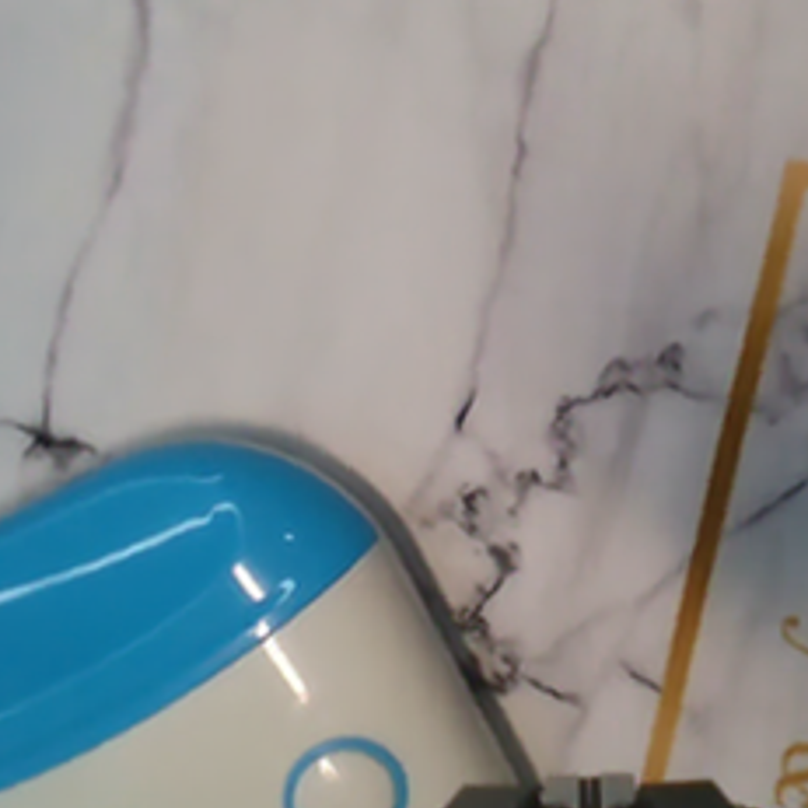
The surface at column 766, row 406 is 0 millimeters above the work surface.
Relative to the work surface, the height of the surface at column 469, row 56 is 0 millimeters.
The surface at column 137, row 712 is 33 millimeters above the work surface.
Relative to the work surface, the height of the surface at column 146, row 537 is 25 millimeters.
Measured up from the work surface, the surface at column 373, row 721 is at 29 millimeters.
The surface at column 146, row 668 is 32 millimeters above the work surface.
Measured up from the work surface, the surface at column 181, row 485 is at 22 millimeters.
